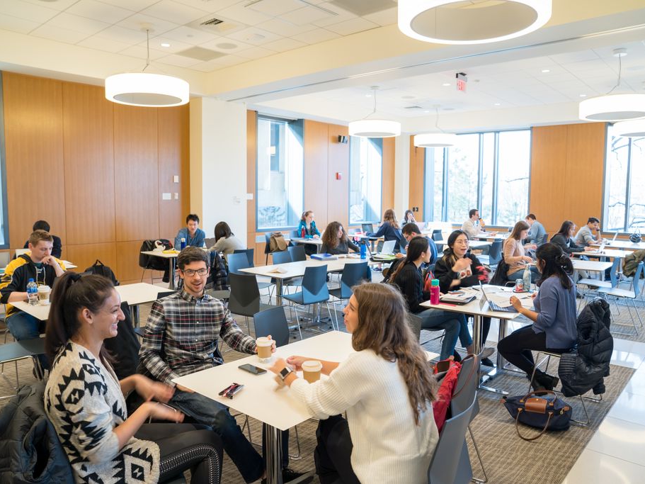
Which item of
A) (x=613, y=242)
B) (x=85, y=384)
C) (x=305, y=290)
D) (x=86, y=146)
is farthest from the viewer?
(x=613, y=242)

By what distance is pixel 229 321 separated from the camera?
304cm

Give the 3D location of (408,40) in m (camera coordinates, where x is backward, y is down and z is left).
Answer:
(-6.27, -2.49, -1.07)

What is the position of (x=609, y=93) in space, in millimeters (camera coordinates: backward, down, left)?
(-10011, -2952, -5693)

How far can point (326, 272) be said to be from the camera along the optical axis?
572 centimetres

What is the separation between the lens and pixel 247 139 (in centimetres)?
1066

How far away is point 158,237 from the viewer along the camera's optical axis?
9.36 m

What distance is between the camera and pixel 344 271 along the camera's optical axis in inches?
232

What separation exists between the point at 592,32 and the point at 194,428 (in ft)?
18.0

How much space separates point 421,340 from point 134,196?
5.72m

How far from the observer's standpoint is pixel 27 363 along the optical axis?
4984 mm

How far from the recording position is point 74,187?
815cm

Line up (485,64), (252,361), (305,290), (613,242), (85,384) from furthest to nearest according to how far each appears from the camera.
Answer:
(613,242) → (485,64) → (305,290) → (252,361) → (85,384)

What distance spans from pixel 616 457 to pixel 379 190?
11374 mm

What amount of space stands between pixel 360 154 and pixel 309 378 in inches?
460

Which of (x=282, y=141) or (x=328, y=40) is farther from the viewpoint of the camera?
(x=282, y=141)

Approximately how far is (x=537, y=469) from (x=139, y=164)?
25.8 feet

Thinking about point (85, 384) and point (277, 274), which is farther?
point (277, 274)

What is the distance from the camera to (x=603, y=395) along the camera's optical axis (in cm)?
426

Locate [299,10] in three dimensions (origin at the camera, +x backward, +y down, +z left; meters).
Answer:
(-5.98, -2.72, 0.27)

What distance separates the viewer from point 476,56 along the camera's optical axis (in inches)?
248

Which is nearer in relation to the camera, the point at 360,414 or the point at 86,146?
the point at 360,414

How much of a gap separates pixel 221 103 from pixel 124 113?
1720 millimetres
